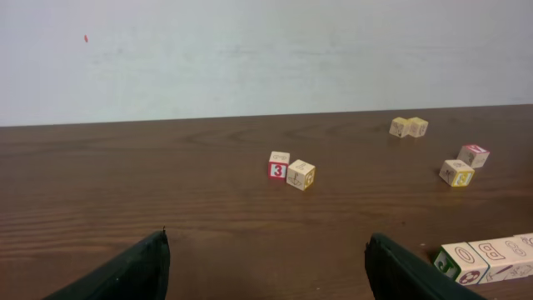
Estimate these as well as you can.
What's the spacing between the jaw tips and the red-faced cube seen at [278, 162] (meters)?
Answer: Around 0.309 m, I'd say.
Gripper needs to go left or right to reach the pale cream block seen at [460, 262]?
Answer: Hmm, right.
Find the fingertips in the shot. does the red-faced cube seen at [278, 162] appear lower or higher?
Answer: In the shot, the red-faced cube seen at [278, 162] appears higher than the fingertips.
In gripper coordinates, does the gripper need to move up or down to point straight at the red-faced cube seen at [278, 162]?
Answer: Go down.
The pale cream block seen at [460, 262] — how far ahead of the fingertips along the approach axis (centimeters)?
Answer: 11.5 cm.
